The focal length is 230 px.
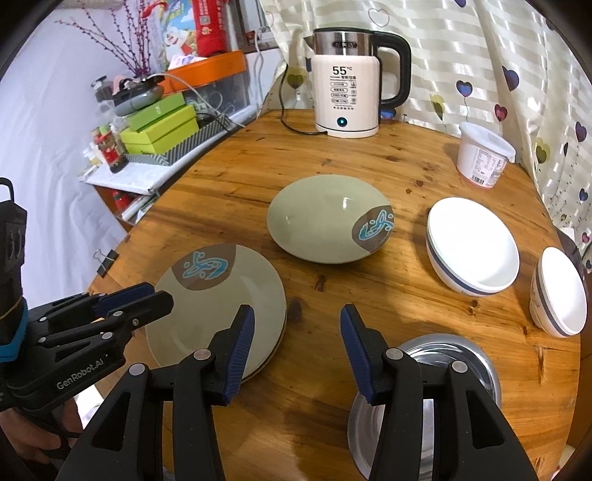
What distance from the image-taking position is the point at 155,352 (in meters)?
0.17

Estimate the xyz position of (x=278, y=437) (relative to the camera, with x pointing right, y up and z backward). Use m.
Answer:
(-0.014, -0.153, -0.141)

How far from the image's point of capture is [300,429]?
144mm

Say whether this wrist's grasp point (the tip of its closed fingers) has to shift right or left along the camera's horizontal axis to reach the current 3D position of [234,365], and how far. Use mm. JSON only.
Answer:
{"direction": "left", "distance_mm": 25}

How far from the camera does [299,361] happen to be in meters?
0.18

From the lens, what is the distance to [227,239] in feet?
0.91

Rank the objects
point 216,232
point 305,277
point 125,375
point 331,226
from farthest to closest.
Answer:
point 216,232, point 331,226, point 305,277, point 125,375

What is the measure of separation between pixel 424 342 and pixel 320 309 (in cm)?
10.1

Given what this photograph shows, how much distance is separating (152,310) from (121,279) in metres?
0.20

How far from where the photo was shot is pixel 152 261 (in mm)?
274

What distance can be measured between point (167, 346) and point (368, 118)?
0.50 metres

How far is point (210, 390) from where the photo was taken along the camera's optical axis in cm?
6.3

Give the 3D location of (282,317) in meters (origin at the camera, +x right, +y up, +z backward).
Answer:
(-0.011, -0.056, -0.186)

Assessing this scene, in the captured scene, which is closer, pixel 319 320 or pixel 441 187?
pixel 319 320

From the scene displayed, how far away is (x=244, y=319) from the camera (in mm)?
104

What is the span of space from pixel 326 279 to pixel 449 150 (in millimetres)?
422

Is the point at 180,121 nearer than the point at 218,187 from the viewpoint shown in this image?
No

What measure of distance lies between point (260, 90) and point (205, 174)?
0.47 meters

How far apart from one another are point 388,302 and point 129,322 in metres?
0.22

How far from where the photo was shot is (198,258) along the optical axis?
235mm

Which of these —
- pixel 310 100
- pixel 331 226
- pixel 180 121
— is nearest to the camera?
pixel 331 226

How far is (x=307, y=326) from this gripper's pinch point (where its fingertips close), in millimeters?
79

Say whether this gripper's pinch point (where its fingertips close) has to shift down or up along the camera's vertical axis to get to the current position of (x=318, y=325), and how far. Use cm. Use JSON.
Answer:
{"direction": "down", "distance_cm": 3.2}

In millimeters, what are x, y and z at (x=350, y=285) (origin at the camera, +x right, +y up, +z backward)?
(55, -34, -221)

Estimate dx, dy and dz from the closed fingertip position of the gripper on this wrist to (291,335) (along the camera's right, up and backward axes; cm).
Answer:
(-0.5, -4.0, -6.8)

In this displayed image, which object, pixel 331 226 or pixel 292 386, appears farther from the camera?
pixel 331 226

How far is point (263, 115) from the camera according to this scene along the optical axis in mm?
565
